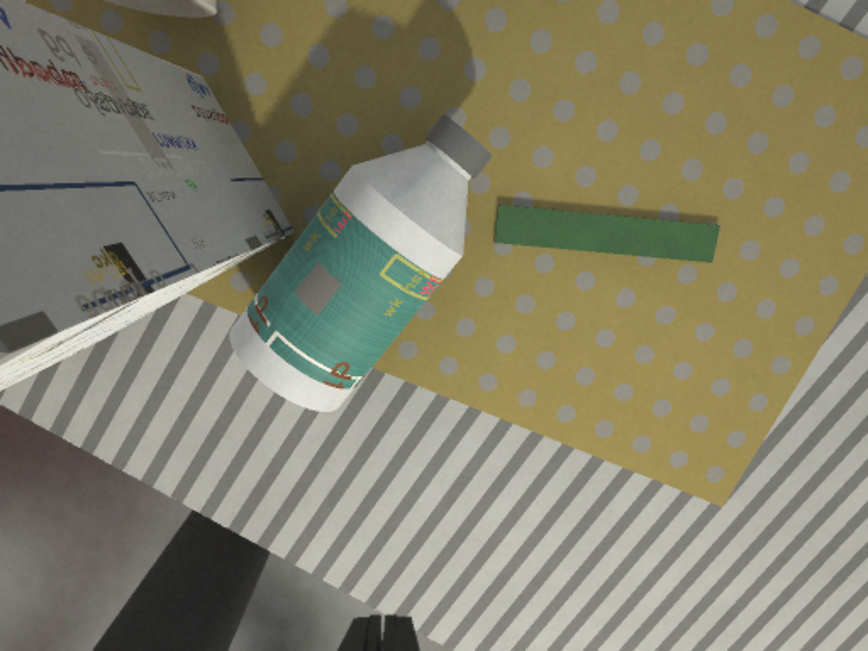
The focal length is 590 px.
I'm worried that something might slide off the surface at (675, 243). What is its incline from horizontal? 0 degrees
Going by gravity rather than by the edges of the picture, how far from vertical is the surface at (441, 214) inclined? 46 degrees
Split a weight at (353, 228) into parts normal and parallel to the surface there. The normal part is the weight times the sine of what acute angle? 64 degrees
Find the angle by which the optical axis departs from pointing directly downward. 15 degrees
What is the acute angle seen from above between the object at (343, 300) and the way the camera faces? 39 degrees
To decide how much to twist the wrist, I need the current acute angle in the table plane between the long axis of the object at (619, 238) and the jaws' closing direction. 6 degrees
